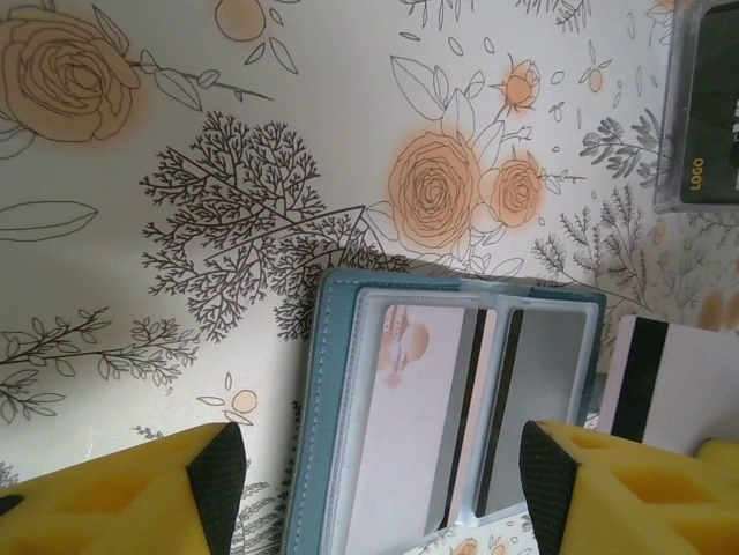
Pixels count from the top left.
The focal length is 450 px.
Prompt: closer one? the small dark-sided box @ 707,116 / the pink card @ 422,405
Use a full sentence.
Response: Of the small dark-sided box @ 707,116 and the pink card @ 422,405, the lower depth value goes to the pink card.

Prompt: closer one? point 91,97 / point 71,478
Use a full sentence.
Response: Of point 91,97 and point 71,478, the lower depth value goes to point 71,478.

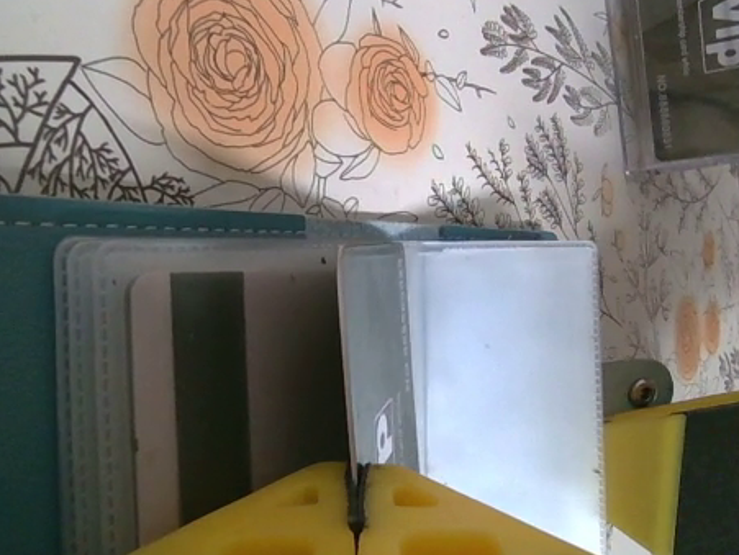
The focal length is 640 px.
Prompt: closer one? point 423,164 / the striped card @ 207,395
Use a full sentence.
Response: Of point 423,164 and the striped card @ 207,395, the lower depth value goes to the striped card @ 207,395.

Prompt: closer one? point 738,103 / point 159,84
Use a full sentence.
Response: Of point 738,103 and point 159,84, the lower depth value goes to point 159,84.

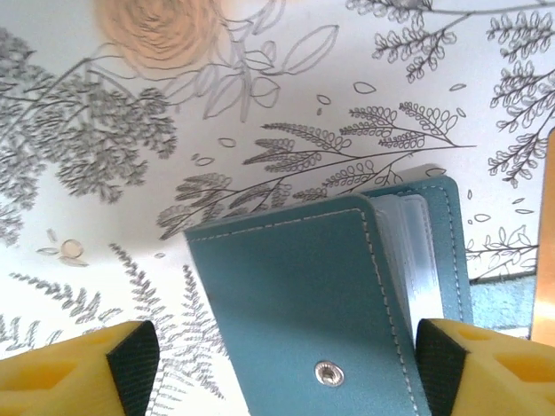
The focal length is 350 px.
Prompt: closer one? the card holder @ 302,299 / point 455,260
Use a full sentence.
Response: Of the card holder @ 302,299 and point 455,260, the lower depth value goes to the card holder @ 302,299.

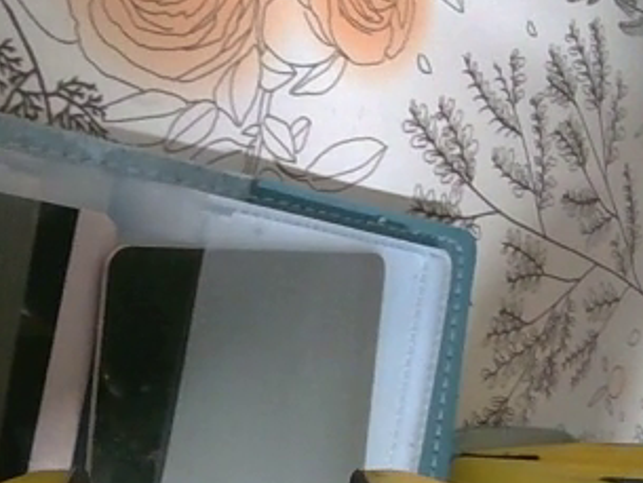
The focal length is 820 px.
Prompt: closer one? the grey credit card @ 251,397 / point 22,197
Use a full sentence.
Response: Of the grey credit card @ 251,397 and point 22,197, the lower depth value goes to point 22,197.

